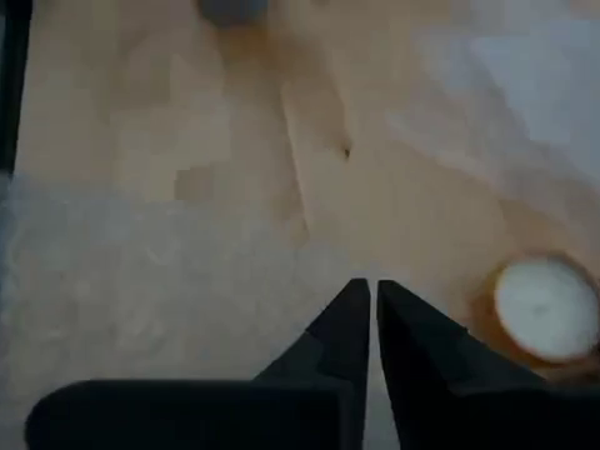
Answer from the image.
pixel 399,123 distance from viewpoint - 11.8 inches
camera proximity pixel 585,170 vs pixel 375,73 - pixel 585,170
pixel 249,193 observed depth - 11.5 inches
